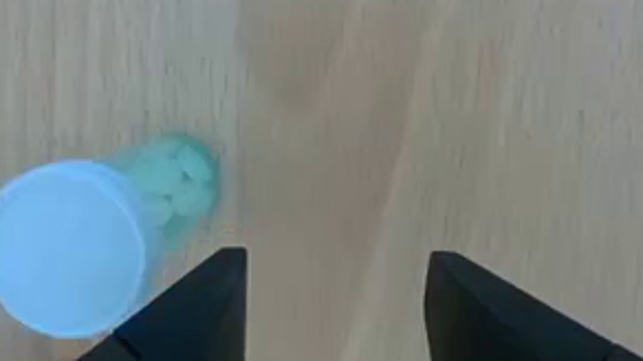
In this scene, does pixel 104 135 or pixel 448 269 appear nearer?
pixel 448 269

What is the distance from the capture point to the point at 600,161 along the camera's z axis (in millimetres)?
160

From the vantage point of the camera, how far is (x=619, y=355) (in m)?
0.073

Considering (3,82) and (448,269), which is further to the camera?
(3,82)

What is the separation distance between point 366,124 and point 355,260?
32mm

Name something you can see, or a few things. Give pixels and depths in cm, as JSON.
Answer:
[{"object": "shelf", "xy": [511, 23], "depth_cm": 15.5}]

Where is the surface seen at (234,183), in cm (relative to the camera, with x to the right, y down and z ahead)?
(-2.1, 0.1, 16.6)

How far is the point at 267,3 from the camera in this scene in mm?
158

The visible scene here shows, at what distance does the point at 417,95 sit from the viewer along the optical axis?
6.29 inches

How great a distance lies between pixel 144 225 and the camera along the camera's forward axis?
107 millimetres

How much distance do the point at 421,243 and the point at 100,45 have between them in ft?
0.287

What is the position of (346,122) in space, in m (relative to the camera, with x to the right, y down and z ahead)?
(0.005, -0.013, 0.162)

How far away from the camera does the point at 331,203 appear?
166 mm

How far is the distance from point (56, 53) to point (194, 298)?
0.338 ft

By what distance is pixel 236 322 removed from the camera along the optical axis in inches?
3.38

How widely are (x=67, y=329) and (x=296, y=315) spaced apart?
0.237 feet

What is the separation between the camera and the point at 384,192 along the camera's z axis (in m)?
0.164
